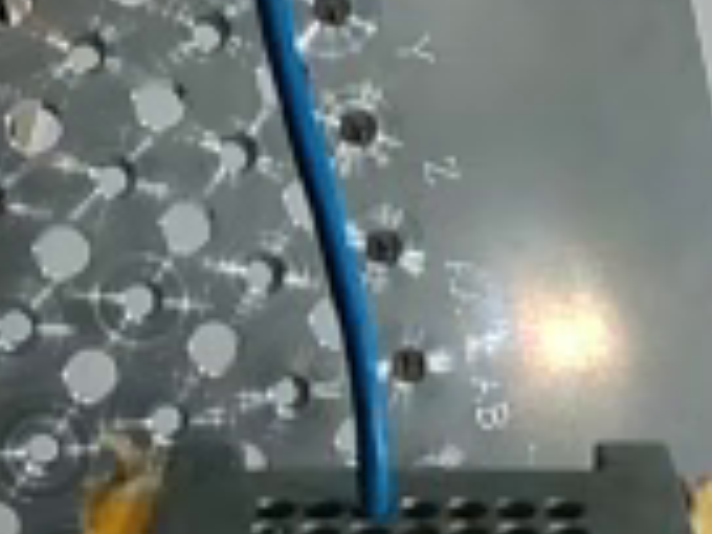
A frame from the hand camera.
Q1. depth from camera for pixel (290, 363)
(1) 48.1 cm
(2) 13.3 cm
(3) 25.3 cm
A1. 3

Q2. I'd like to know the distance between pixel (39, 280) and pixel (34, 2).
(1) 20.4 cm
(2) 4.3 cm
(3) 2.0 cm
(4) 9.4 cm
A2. 2

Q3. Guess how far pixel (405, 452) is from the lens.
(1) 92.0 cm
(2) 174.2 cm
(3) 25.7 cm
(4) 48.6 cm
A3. 3

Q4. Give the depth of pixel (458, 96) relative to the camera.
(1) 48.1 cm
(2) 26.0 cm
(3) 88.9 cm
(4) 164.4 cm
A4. 2

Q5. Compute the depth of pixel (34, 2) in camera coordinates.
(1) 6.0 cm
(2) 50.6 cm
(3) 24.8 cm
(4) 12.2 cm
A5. 3

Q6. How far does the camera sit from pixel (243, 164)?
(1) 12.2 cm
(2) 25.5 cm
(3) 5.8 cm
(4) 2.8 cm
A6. 2

